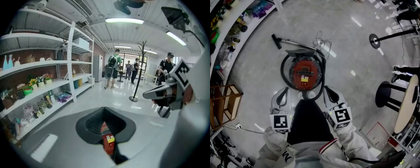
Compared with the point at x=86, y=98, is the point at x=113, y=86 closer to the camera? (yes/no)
no

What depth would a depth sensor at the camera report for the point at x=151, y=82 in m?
3.72

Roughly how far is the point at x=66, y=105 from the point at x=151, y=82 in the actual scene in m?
6.02

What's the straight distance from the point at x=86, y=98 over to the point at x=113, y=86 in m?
1.27

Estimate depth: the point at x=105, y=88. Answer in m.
2.06

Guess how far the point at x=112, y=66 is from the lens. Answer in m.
1.78

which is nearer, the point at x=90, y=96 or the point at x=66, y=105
point at x=66, y=105

